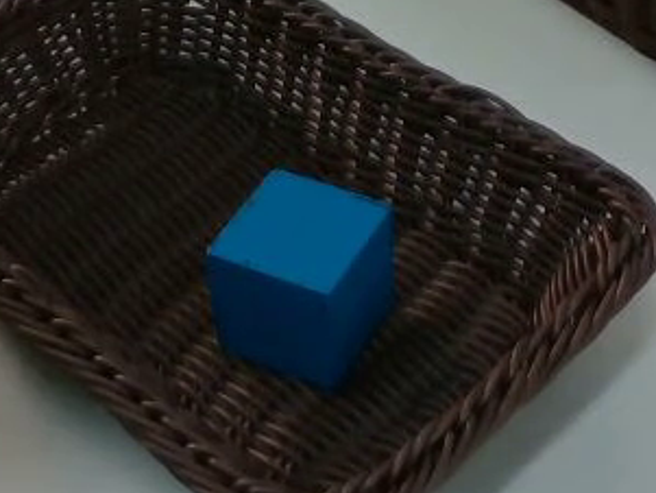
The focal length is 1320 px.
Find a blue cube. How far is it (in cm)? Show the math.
Location: (301, 267)
Endpoints: (267, 368), (335, 186)
Span in pixels = √((335 - 267)² + (368 - 186)²) = 194 px
Real span ≈ 7.0 cm
Distance = focal length × real span / span in pixels = 1320 × 7.0 / 194 = 47.6 cm
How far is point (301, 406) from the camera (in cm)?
47.2
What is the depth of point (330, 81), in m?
0.54
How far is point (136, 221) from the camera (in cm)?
53.8
